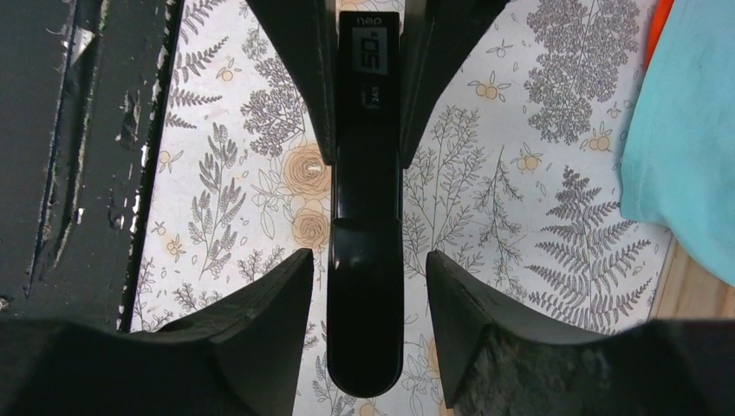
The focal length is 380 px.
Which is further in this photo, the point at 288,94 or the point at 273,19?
the point at 288,94

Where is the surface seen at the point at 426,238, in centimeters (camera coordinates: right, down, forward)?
(4.0, 1.9, 27.6)

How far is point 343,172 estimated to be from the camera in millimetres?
136

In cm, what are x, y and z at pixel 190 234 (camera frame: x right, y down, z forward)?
(-12.8, 1.6, 26.4)

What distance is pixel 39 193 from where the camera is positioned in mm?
253

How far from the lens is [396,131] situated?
0.137m

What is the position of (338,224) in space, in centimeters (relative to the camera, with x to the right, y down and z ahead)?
(-1.2, 0.4, 13.3)

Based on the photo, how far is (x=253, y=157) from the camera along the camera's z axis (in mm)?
268

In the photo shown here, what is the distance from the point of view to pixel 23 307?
0.252 meters

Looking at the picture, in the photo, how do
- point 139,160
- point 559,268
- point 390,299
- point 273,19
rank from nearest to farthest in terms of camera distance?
point 273,19 → point 390,299 → point 139,160 → point 559,268

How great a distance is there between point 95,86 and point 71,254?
118mm

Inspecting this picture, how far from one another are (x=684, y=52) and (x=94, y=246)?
1.427ft

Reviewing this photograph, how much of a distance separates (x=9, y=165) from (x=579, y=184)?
406 millimetres

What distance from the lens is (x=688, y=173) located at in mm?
253

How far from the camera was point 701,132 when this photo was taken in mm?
254

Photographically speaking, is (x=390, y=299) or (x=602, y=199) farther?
(x=602, y=199)

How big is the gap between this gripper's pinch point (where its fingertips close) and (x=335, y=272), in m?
0.022

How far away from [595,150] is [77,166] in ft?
1.239

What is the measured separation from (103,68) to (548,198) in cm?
33.5

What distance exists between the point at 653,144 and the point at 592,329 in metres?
0.143

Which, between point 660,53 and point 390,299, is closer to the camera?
point 390,299

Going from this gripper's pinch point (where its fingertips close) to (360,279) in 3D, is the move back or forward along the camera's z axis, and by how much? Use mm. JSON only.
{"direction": "back", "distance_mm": 19}

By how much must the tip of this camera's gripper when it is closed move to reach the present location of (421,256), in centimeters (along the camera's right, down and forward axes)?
(3.8, 1.4, 12.6)

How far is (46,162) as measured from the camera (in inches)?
10.00

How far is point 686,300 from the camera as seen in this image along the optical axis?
0.261 meters

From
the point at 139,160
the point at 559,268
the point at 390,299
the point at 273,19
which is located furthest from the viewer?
the point at 559,268

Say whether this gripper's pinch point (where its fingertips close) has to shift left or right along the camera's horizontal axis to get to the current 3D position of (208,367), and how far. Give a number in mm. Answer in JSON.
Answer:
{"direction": "left", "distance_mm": 23}
